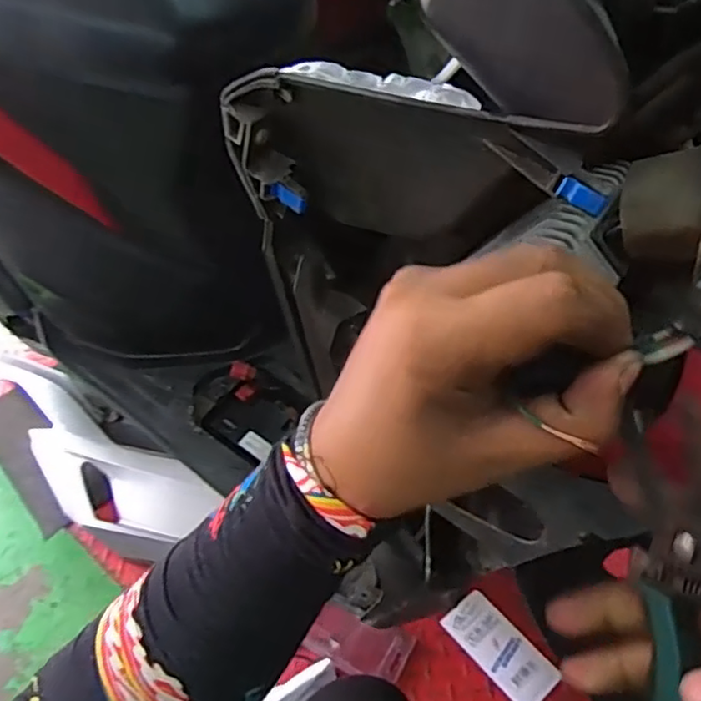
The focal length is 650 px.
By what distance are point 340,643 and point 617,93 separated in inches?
30.84

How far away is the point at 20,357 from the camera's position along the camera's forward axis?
128.0cm

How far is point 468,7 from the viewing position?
236mm

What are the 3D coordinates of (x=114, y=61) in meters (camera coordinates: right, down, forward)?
(-0.234, -0.287, 0.654)

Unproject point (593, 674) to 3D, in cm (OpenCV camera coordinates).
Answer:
(9.6, 12.8, 25.3)

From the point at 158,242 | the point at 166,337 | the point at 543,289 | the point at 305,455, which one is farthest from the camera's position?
the point at 166,337

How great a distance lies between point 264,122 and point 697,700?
263 mm

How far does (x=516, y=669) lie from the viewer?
2.648 ft

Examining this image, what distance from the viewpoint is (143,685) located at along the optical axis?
1.009 ft

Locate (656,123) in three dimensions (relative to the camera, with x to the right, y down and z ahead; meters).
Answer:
(0.139, -0.103, 0.292)

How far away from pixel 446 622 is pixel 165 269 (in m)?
0.582

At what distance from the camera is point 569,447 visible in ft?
0.707

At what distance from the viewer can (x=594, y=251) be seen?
270 mm

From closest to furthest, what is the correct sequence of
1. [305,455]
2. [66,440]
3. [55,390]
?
[305,455] → [66,440] → [55,390]

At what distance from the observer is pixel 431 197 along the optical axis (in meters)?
0.279

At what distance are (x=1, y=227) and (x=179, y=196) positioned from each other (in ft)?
0.639

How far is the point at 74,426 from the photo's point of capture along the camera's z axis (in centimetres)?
106.4

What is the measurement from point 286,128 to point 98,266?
524mm

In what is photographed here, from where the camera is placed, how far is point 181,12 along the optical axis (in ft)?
1.750

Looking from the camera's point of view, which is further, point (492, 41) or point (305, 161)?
point (305, 161)

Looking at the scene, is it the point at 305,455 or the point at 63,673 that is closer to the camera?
the point at 305,455

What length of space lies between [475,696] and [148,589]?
0.615 meters
